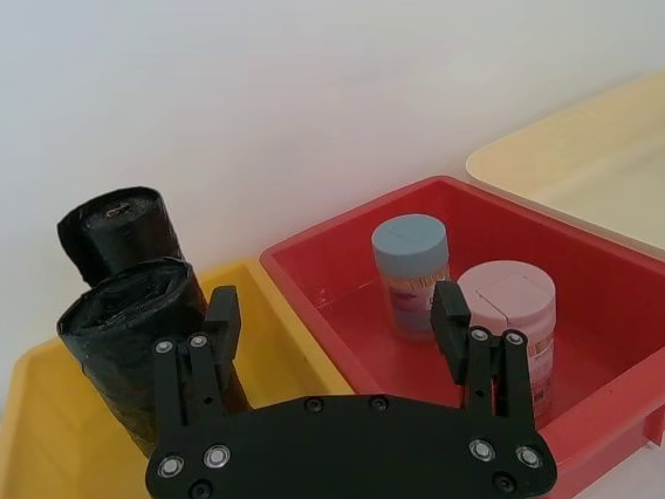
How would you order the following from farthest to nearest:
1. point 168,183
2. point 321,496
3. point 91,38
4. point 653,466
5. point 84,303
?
point 168,183 → point 91,38 → point 653,466 → point 84,303 → point 321,496

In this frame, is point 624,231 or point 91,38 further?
point 624,231

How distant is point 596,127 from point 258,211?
363 mm

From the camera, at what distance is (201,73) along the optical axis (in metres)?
0.325

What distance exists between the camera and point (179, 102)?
0.326m

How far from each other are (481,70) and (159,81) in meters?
0.299

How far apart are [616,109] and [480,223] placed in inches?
9.73

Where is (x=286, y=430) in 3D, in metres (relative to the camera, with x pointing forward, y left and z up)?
(0.110, 0.011, -0.043)

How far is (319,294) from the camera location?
0.382 m

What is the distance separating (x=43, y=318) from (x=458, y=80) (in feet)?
1.334

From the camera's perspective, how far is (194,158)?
1.135 feet

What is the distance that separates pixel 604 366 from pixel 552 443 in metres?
0.128

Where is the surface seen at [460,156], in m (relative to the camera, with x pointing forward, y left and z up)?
(0.464, -0.129, 0.094)

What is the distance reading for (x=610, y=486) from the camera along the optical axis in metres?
0.225

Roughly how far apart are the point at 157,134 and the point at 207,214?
7.3cm

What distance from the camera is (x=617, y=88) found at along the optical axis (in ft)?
1.579

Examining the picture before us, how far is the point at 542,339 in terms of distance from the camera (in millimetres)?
233

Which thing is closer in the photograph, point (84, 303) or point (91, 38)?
point (84, 303)

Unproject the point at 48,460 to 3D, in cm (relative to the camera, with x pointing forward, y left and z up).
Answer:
(27.7, 17.3, -12.9)

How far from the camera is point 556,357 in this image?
29.1 centimetres

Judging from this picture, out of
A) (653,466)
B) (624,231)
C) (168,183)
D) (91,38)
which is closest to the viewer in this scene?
(653,466)

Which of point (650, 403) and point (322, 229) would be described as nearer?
point (650, 403)

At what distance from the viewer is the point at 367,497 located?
9.6 cm
